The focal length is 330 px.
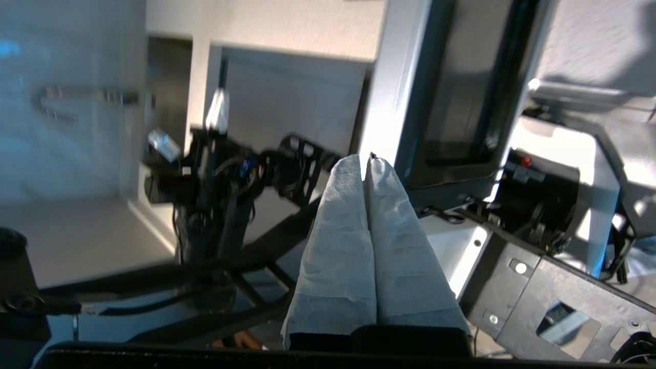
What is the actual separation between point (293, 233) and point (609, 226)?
0.845 m

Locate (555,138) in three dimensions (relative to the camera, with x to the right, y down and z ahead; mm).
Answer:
(599, -124, 859)

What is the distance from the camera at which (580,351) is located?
16.15 inches

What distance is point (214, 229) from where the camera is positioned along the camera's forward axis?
0.604 meters

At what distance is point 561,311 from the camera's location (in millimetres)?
423

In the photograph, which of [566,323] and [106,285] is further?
[566,323]

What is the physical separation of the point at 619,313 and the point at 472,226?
0.188m

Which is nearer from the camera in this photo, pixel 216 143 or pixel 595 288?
pixel 595 288

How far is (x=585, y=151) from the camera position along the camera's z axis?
0.818 m

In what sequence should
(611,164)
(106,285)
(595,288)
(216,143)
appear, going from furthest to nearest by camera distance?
(611,164)
(216,143)
(595,288)
(106,285)

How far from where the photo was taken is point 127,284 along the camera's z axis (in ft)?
0.849

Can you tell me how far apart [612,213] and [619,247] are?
10.6 cm

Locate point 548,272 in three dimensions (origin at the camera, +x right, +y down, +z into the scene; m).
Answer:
(0.290, 0.114, 0.429)

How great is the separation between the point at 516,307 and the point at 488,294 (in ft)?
0.130

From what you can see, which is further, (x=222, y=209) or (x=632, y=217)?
(x=632, y=217)

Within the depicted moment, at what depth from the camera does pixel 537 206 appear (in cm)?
91.0

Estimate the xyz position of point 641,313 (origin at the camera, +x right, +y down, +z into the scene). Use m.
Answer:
(0.356, 0.145, 0.370)

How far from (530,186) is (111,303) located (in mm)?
992

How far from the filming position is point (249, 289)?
315mm

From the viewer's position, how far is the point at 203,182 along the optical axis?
56.3cm

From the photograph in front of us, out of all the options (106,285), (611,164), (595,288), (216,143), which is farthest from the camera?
(611,164)

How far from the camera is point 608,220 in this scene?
0.794 metres

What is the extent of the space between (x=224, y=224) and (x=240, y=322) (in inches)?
14.02
